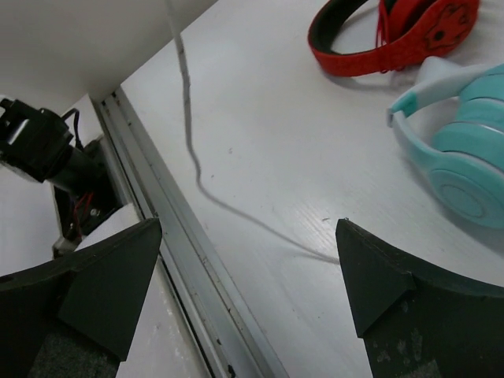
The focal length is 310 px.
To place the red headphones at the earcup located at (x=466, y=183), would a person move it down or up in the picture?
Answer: down
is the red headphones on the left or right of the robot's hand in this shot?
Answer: right
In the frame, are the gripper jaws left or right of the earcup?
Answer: left
